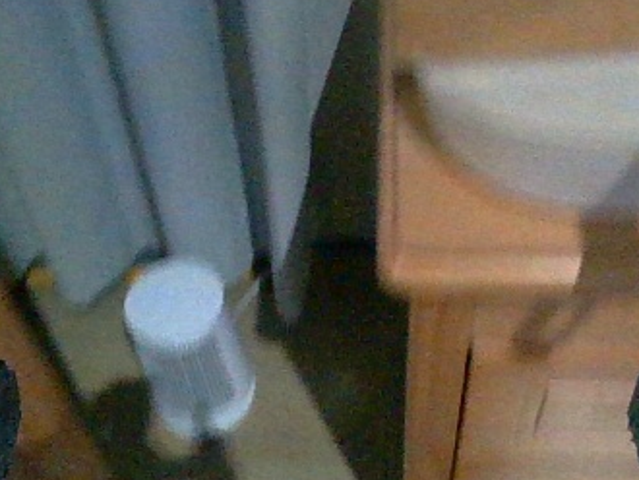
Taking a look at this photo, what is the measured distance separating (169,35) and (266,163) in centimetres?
16.8

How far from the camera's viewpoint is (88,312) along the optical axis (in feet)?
3.35

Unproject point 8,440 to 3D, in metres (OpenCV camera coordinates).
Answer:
(-0.038, 0.025, 0.092)

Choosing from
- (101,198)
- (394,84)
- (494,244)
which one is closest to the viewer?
(494,244)

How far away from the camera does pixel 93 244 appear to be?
858 millimetres

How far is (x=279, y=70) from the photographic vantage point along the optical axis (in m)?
0.68

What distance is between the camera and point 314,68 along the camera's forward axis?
732 millimetres

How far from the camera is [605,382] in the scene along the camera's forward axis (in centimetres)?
49.2

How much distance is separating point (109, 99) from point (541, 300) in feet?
1.67

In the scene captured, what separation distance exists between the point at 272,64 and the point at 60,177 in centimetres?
26.3

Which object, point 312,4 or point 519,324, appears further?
point 312,4

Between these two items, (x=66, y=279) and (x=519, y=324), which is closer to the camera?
(x=519, y=324)

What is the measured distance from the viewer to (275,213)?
81.1cm

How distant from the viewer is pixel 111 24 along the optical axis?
691mm

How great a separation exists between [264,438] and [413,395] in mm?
392

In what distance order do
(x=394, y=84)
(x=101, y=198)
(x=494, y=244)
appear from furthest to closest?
(x=101, y=198) > (x=394, y=84) > (x=494, y=244)

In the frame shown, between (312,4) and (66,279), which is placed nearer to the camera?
(312,4)

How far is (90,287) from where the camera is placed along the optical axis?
2.898 ft

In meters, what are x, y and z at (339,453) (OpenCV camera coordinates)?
(0.021, 0.233, 0.849)

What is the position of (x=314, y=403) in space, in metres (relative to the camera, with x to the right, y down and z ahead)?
(-0.007, 0.190, 0.904)

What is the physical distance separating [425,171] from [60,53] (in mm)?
422

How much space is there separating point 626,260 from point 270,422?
1.850 feet

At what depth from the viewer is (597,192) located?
42.1 cm
